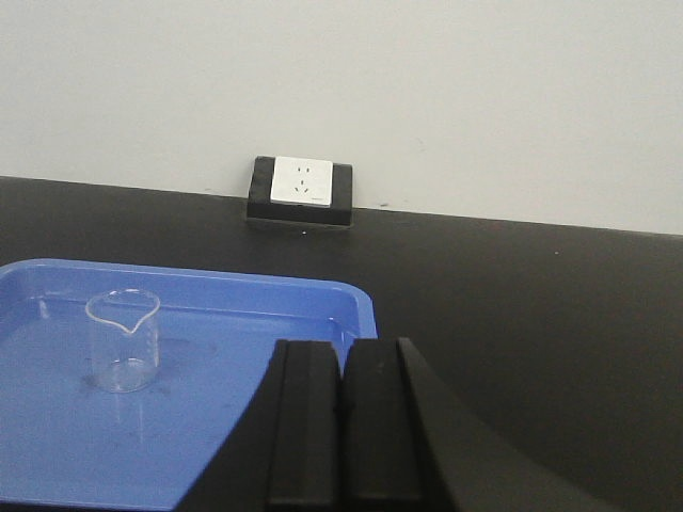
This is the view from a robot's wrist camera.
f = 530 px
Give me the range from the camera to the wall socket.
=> About 78 cm
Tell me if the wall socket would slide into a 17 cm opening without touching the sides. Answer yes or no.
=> Yes
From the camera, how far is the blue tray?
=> About 36 cm
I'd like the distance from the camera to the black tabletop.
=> About 56 cm
